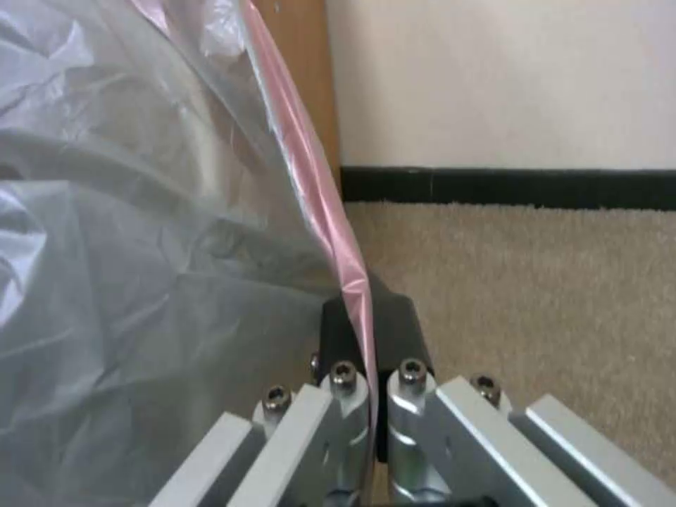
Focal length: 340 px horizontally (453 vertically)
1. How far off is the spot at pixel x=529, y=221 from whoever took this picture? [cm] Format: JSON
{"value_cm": 54.0}
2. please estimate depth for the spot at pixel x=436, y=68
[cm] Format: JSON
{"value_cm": 54.2}
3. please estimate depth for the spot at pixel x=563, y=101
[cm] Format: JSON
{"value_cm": 52.8}
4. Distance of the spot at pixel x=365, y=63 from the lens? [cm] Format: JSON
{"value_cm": 55.5}
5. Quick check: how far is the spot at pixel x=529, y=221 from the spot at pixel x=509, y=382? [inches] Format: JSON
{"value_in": 9.3}
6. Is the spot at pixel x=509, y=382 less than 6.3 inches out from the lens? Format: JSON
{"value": false}
